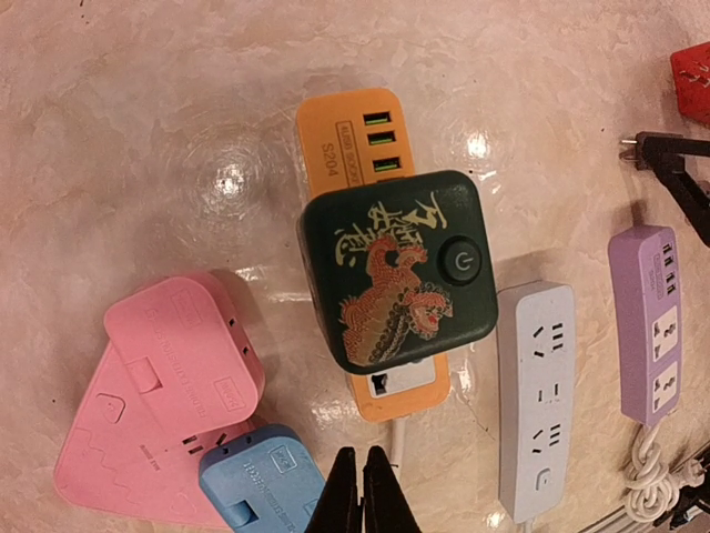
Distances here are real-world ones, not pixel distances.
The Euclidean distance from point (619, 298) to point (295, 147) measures 243 millimetres.
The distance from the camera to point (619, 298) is 241 millimetres.
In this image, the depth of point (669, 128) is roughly 245 millimetres.
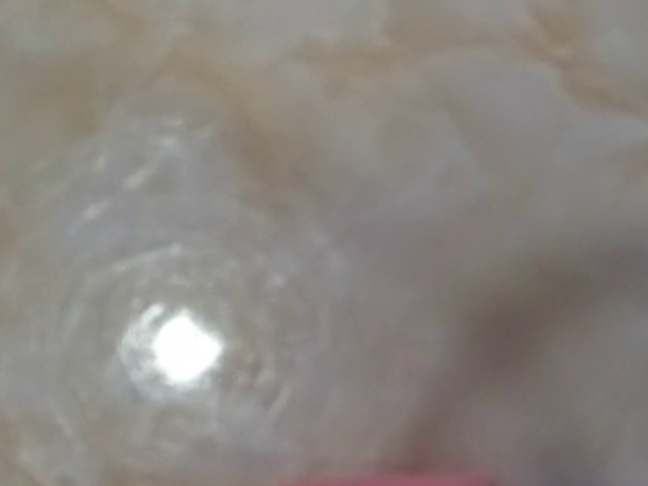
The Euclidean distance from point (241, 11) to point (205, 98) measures 13 millimetres.
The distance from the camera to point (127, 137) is 140 millimetres.
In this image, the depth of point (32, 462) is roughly 131 millimetres.
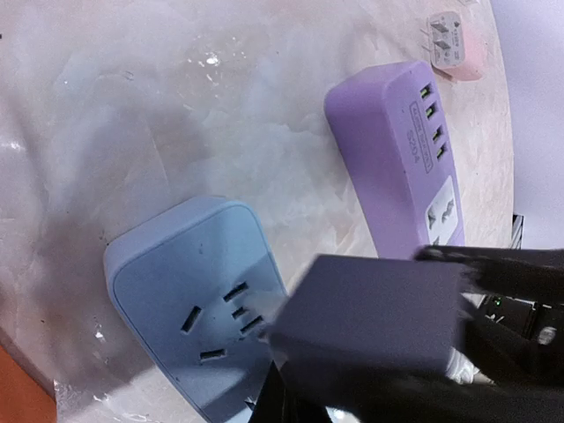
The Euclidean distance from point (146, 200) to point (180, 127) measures 25 millimetres.
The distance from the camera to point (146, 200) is 90 millimetres.
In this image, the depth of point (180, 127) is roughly 93 millimetres.
